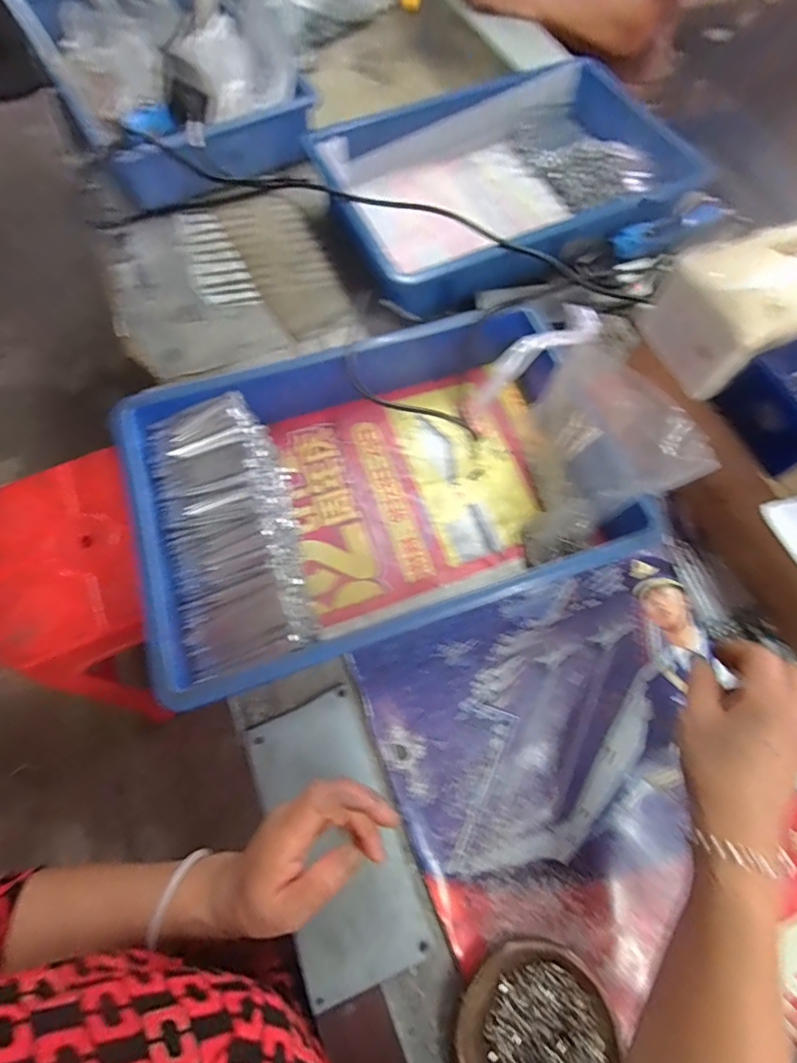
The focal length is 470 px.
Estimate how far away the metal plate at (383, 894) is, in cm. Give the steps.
Edge pixels: (294, 709), (375, 986)
Physical size ≈ 23.2 cm
Size in pixels = √((375 - 294)² + (986 - 709)²) = 289 px
Depth = focal length × physical size / size in pixels = 470 × 23.2 / 289 = 37.7 cm
